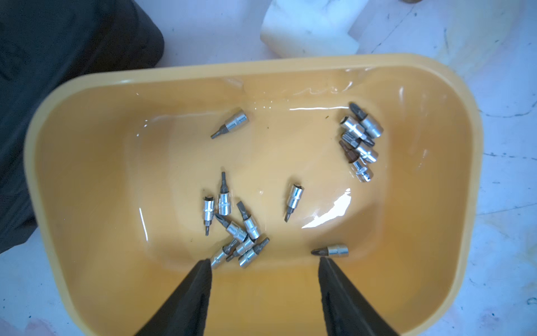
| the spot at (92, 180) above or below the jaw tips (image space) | above |
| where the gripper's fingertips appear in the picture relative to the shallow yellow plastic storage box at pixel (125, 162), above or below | below |
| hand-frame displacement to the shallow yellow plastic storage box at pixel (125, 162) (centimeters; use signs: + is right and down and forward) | [-11.4, -1.9, 7.6] |
